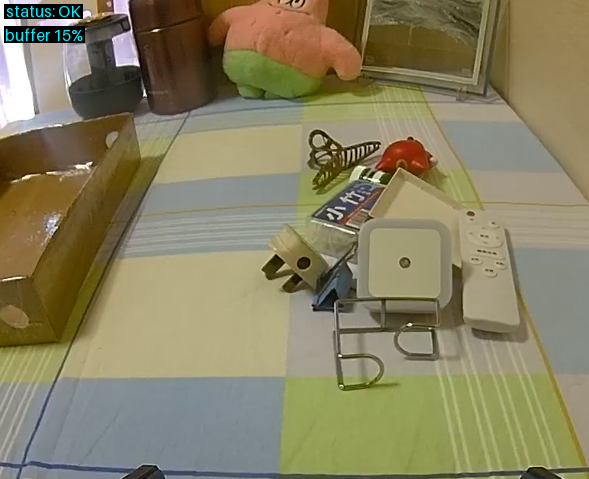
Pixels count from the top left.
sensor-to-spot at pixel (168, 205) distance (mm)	555
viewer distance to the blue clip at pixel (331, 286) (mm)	384
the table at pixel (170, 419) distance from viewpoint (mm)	317
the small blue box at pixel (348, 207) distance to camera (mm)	449
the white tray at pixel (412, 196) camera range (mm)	463
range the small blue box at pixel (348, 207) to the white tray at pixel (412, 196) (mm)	60
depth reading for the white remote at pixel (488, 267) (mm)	379
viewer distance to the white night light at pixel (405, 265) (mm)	363
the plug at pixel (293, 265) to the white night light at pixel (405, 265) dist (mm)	80
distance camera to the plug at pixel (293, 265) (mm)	387
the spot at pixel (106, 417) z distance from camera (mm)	323
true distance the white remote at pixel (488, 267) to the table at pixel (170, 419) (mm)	246
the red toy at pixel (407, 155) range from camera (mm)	513
